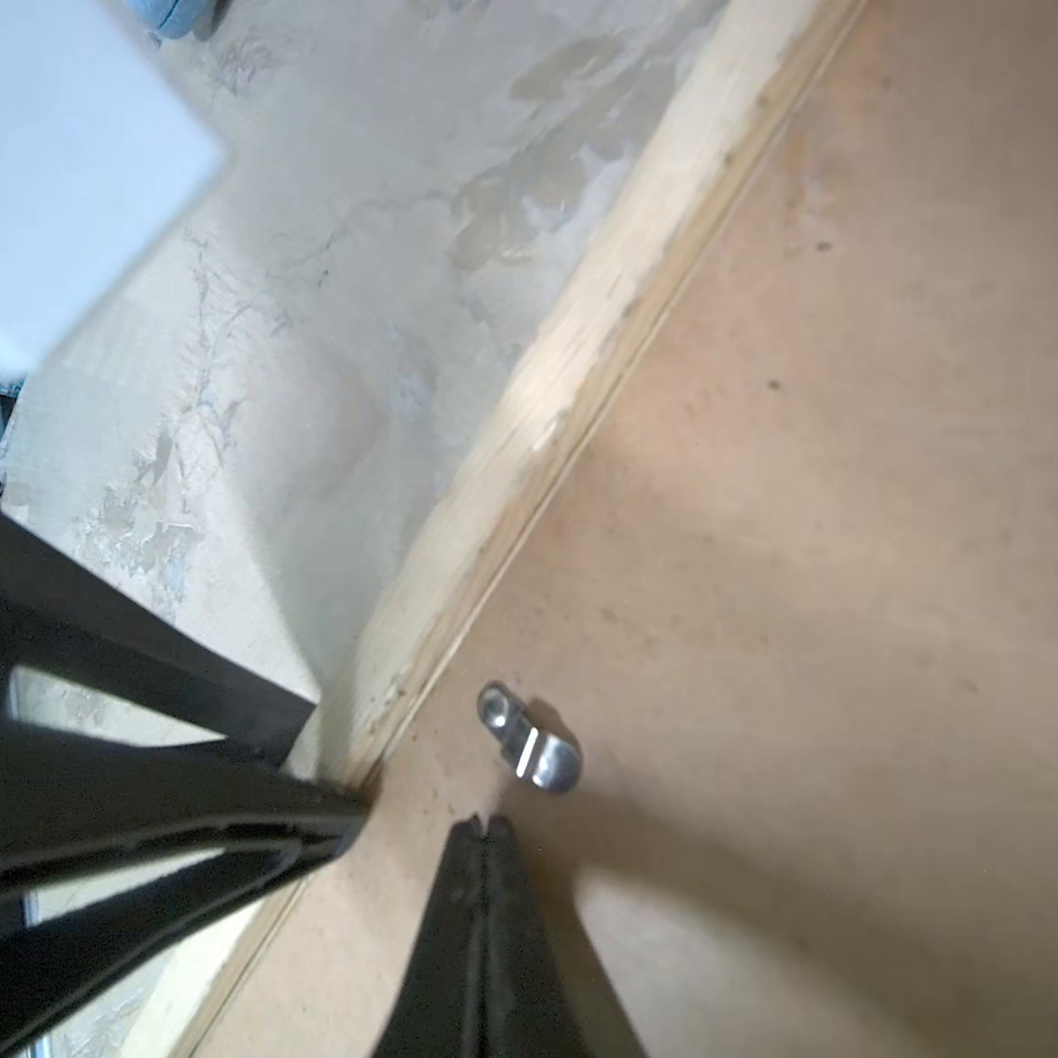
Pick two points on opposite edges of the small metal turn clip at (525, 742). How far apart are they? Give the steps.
True span ≈ 2.1 cm
Opposite edges: (478, 705), (577, 783)
Apparent span = √((577 - 478)² + (783 - 705)²) = 126 px
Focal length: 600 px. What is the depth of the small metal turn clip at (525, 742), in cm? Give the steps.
Distance from the camera = focal length × true span / apparent span = 600 × 2.1 / 126 = 10.0 cm
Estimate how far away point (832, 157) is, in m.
0.08
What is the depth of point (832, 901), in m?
0.07
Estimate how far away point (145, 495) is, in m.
0.24
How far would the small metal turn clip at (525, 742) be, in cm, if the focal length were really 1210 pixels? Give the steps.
Distance from the camera = focal length × true span / apparent span = 1210 × 2.1 / 126 = 20.2 cm
